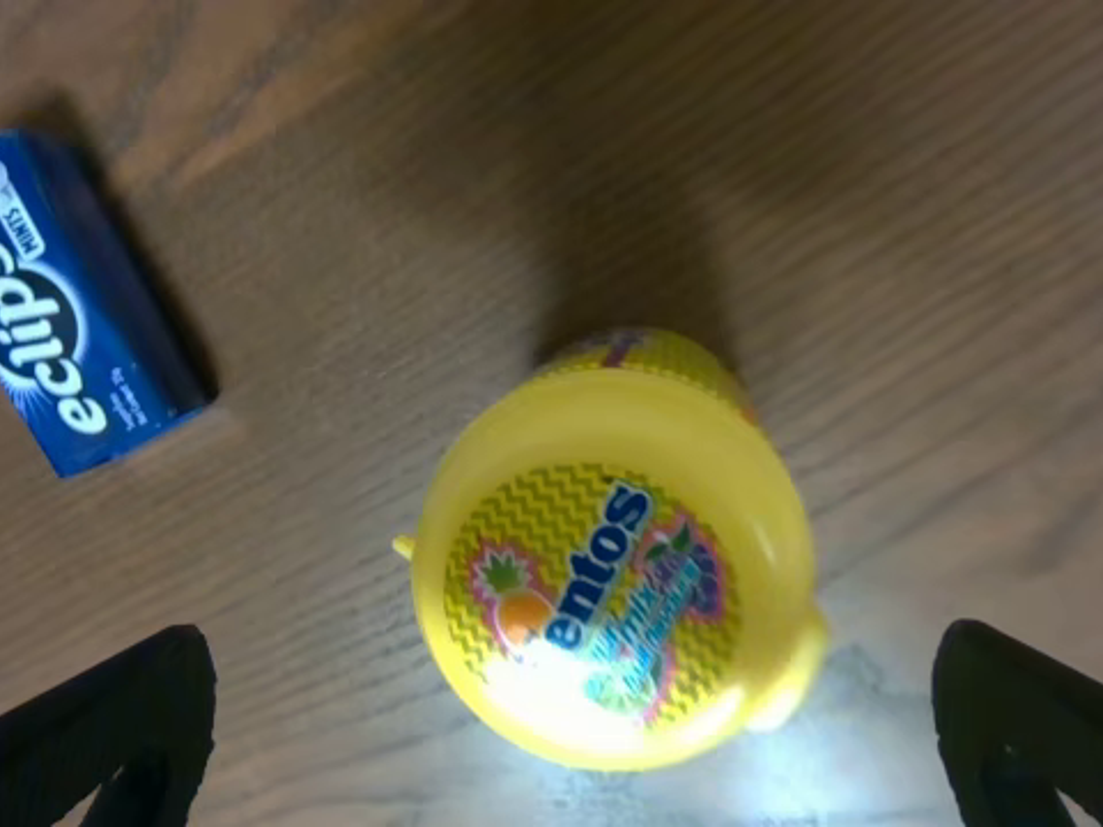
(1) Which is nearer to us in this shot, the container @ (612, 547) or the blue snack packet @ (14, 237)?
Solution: container
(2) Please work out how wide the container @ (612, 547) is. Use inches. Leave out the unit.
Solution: 2.1
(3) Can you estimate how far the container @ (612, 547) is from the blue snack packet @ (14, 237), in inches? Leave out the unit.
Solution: 6.6
